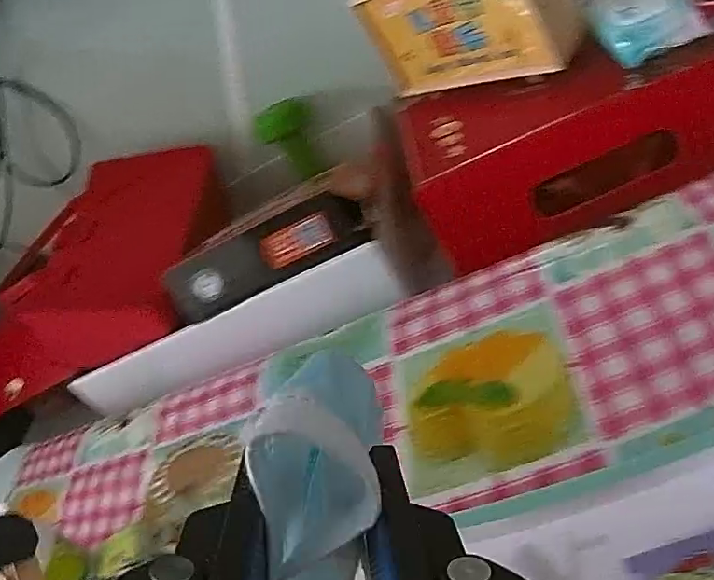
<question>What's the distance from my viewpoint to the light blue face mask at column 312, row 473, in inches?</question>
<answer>3.6 in</answer>
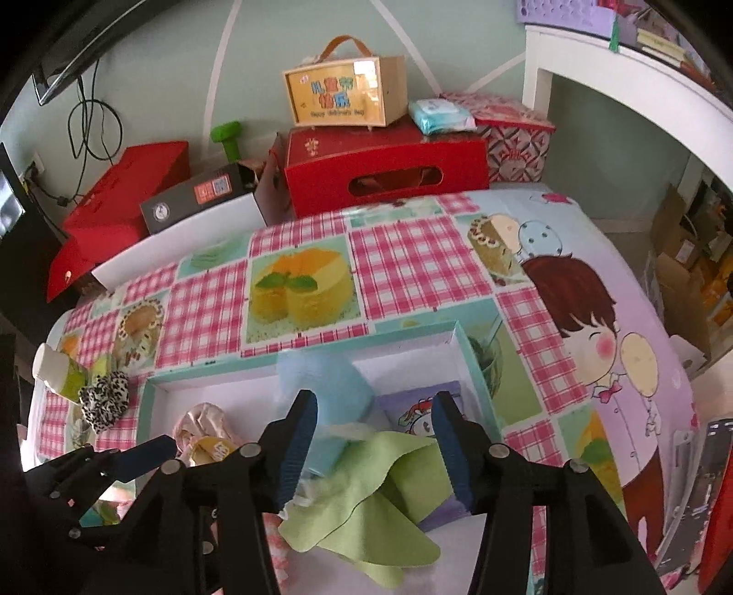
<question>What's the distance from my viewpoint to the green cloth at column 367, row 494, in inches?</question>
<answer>5.5 in</answer>
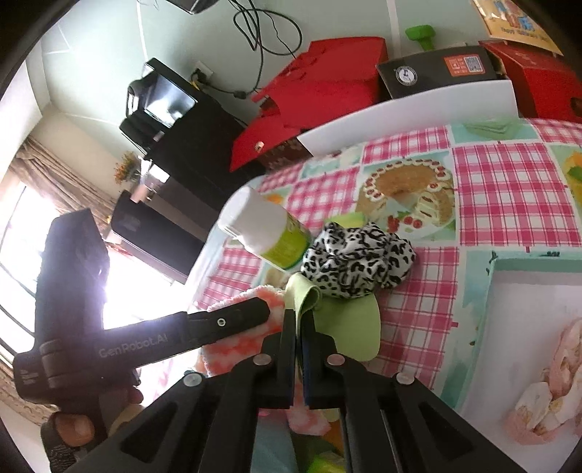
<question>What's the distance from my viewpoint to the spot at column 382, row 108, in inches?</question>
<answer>10.3 in</answer>
